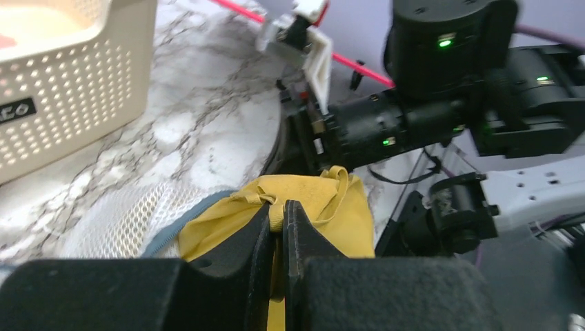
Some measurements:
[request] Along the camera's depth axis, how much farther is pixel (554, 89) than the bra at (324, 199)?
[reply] about 3.8 centimetres
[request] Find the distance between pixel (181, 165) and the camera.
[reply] about 39.1 centimetres
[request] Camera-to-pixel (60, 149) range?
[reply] about 31.7 centimetres
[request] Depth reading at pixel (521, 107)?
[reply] about 20.6 centimetres
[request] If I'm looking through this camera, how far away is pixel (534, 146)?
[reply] about 22.1 centimetres
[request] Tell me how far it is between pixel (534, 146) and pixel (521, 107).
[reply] about 3.6 centimetres
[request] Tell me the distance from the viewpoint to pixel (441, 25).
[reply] about 17.1 centimetres
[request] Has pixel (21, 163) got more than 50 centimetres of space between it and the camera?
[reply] no
